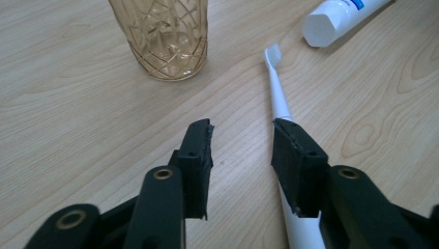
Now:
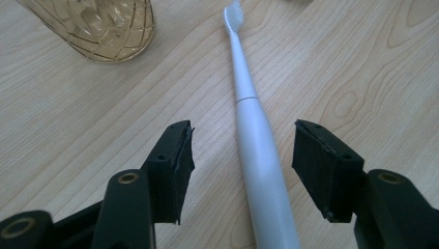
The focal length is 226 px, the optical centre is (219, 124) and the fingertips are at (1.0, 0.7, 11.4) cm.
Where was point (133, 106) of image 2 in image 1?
[182, 116]
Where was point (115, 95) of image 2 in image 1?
[168, 106]
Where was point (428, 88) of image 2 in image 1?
[435, 128]
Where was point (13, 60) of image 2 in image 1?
[88, 71]
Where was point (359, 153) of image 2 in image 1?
[379, 175]
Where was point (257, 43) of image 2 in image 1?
[289, 78]
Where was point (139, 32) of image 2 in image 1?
[196, 59]
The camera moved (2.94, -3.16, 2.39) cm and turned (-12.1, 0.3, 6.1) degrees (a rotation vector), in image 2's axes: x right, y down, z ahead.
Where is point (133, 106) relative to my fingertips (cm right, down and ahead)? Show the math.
Match in image 1: (182, 116)
Lens distortion: small
With the camera's turn undone = (182, 116) rotated by (12.1, -0.3, -6.1) degrees = (176, 71)
Parallax in x = 176 - 133 = 43 px
Pixels from centre = 176 - 219 = -43 px
Depth = (focal length * move right - pixels from centre * move ahead) / parallax = (226 * 2.94 - (-43) * 2.39) / 43 = (664.44 - (-102.77)) / 43 = 767.21 / 43 = 17.8 cm
Right of the camera ≈ -6.9 cm
Down from the camera ≈ -1.5 cm
Offset = (right, down, depth) - fingertips = (-6.9, -1.5, 17.8) - (1.0, 0.7, 11.4) = (-7.9, -2.2, 6.4) cm
Between the fingers? no
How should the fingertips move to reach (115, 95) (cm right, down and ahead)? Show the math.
Match in image 1: (168, 106)
Lens distortion: small
With the camera's turn undone = (168, 106) rotated by (12.1, -0.3, -6.1) degrees = (161, 62)
Parallax in x = 161 - 115 = 46 px
Pixels from centre = 161 - 219 = -58 px
Depth = (focal length * move right - pixels from centre * move ahead) / parallax = (226 * 2.94 - (-58) * 2.39) / 46 = (664.44 - (-138.62)) / 46 = 803.06 / 46 = 17.5 cm
Right of the camera ≈ -8.2 cm
Down from the camera ≈ -2.2 cm
Offset = (right, down, depth) - fingertips = (-8.2, -2.2, 17.5) - (1.0, 0.7, 11.4) = (-9.2, -2.9, 6.1) cm
Between the fingers? no
